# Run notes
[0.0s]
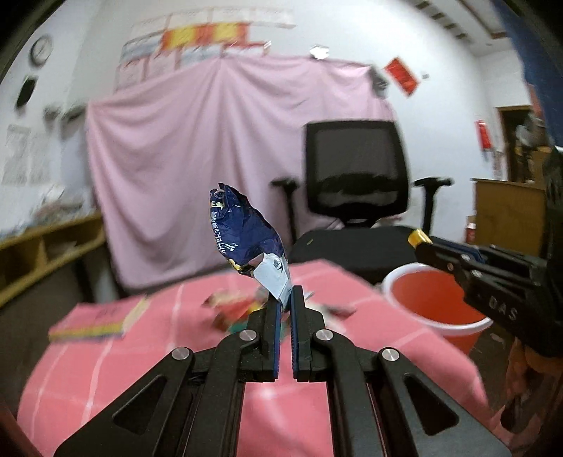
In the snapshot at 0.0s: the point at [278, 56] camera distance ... 960 mm.
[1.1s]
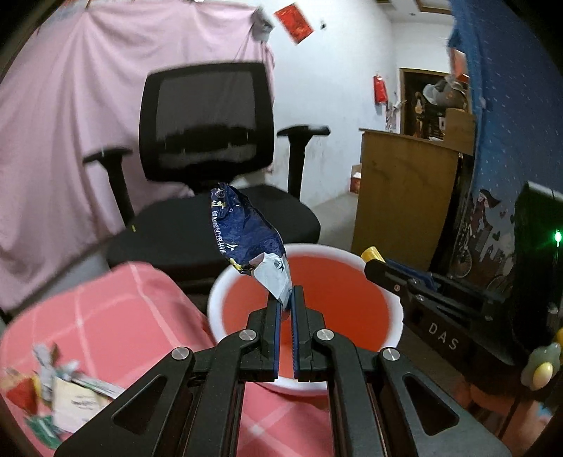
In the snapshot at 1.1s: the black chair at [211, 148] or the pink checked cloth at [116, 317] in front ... The pink checked cloth.
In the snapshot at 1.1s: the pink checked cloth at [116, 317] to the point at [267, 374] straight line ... 220 mm.
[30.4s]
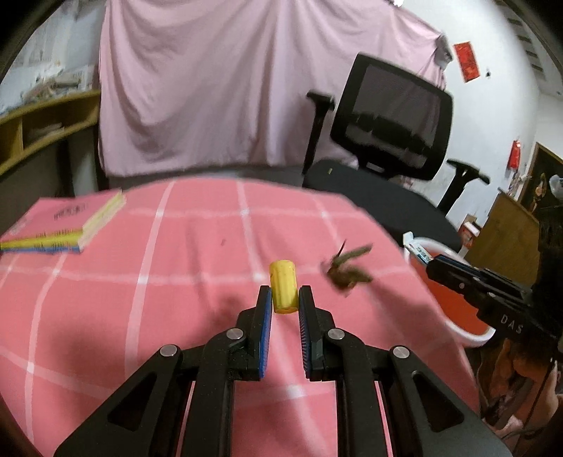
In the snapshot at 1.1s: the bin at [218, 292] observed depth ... 299 mm.
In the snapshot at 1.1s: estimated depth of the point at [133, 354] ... 148 mm.
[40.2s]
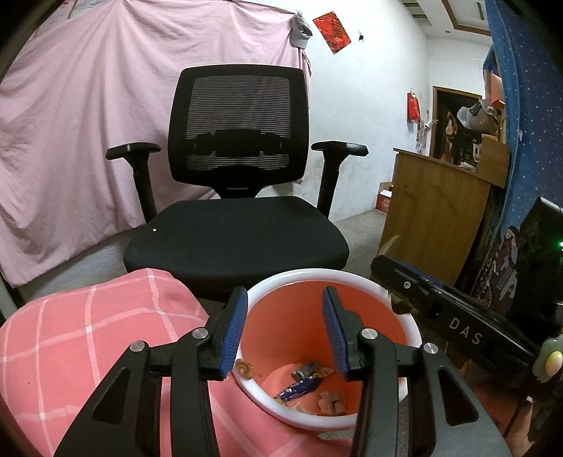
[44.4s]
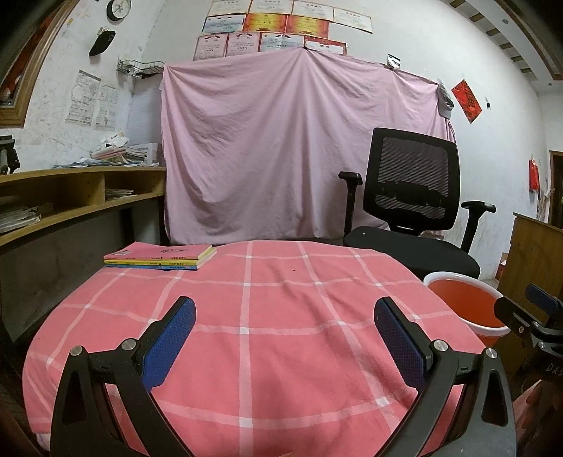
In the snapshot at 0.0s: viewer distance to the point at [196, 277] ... 1076 mm.
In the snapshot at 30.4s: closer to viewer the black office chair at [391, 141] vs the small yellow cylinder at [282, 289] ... The small yellow cylinder.
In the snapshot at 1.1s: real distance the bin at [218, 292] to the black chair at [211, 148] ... 553 mm.
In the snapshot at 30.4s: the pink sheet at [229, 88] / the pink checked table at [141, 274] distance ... 894 mm.
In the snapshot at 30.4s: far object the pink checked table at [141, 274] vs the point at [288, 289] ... The pink checked table at [141, 274].
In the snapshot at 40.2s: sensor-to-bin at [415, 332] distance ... 254 mm.
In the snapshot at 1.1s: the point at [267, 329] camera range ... 82 mm.
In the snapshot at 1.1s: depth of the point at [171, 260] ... 358 mm.
